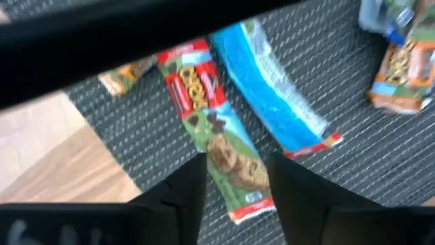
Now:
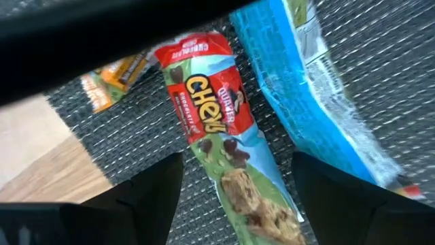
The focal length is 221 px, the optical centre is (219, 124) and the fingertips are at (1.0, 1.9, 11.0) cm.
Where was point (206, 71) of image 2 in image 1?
[193, 63]
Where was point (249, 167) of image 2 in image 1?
[226, 131]
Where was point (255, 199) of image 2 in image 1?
[232, 157]
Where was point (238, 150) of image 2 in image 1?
[217, 119]
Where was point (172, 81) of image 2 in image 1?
[168, 73]
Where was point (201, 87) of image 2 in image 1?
[189, 74]
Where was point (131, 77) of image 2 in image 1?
[139, 72]
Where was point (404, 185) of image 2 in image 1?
[331, 134]
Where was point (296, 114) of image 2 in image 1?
[254, 90]
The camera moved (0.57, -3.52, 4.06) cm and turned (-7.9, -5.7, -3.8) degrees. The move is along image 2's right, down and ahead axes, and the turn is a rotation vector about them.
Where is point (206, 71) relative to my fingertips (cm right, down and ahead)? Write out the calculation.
In image 1: (193, 63)
Lens distortion: small
Without the rotation = (193, 63) rotated by (7.9, 5.7, 3.8) degrees = (220, 28)
Disparity in y = 28 - 71 = -43 px
Pixels from centre = 28 - 124 = -96 px
Depth = (focal length × move down - pixels from centre × move ahead) / disparity = (221 × (-3.52) - (-96) × 4.06) / (-43) = (-777.92 - (-389.76)) / (-43) = -388.16 / (-43) = 9.0 cm
Right of the camera = (x - centre x) × depth / focal length = (206 - 219) × 9.0 / 221 = -0.5 cm
Down from the camera = (y - centre y) × depth / focal length = (71 - 124) × 9.0 / 221 = -2.2 cm
From the fingertips = (right, down, depth) - fingertips = (-0.5, -2.2, 9.0) - (1.0, 1.9, 11.0) = (-1.5, -4.1, -2.0) cm
Is that point where the fingertips would close? no
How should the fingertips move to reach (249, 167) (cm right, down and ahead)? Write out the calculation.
In image 1: (226, 131)
Lens distortion: small
Without the rotation = (226, 131) rotated by (7.9, 5.7, 3.8) degrees = (249, 102)
Disparity in y = 102 - 167 = -65 px
Pixels from centre = 102 - 124 = -22 px
Depth = (focal length × move down - pixels from centre × move ahead) / disparity = (221 × (-3.52) - (-22) × 4.06) / (-65) = (-777.92 - (-89.32)) / (-65) = -688.6 / (-65) = 10.6 cm
Right of the camera = (x - centre x) × depth / focal length = (249 - 219) × 10.6 / 221 = 1.4 cm
Down from the camera = (y - centre y) × depth / focal length = (167 - 124) × 10.6 / 221 = 2.1 cm
From the fingertips = (right, down, depth) - fingertips = (1.4, 2.1, 10.6) - (1.0, 1.9, 11.0) = (0.4, 0.2, -0.4) cm
Is that point where the fingertips would close? yes
